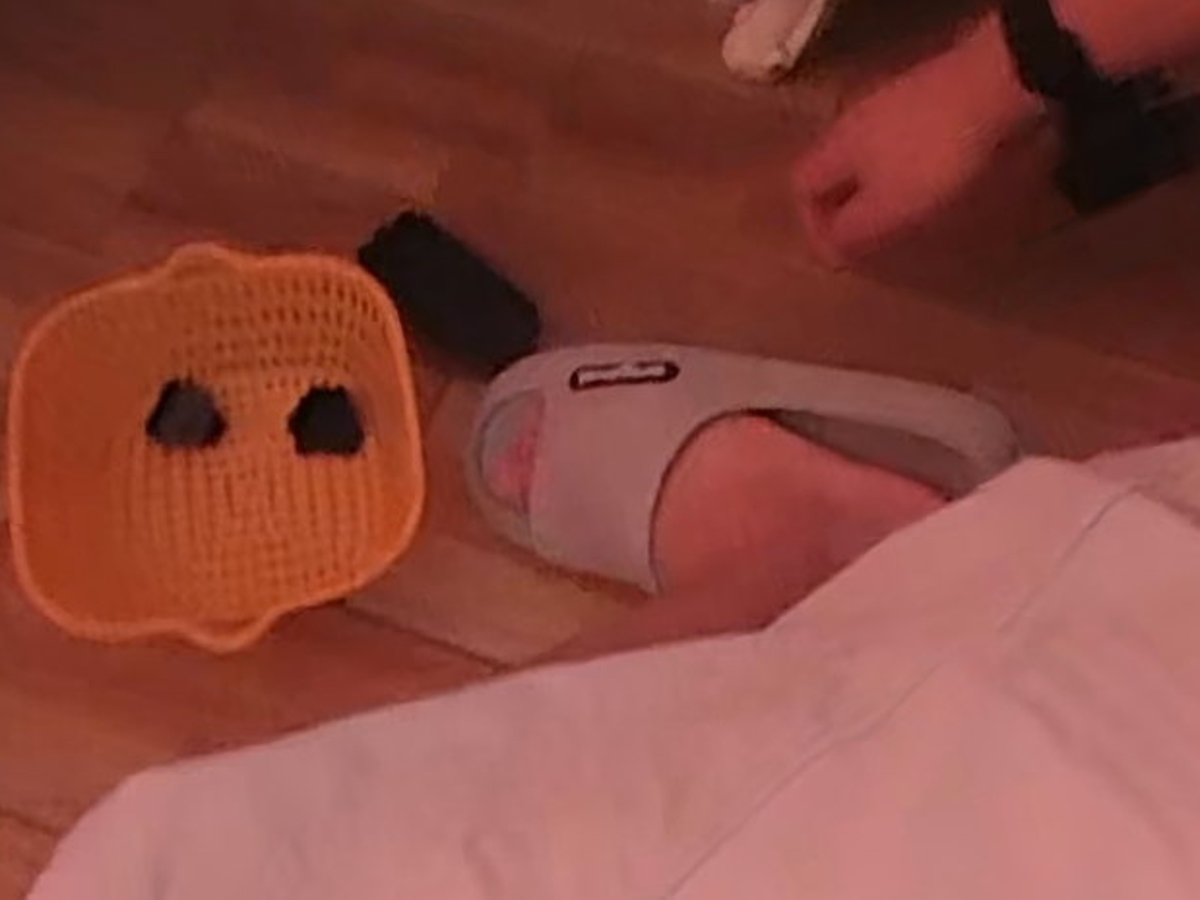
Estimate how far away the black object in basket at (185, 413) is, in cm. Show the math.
Opposite edges: (145, 422), (227, 422)
Physical size ≈ 4.4 cm
Apparent size = 227 − 145 = 82 px
Focal length ≈ 1300 px
Distance = focal length × physical size ÷ apparent size = 1300 × 4.4 ÷ 82 = 69.8 cm
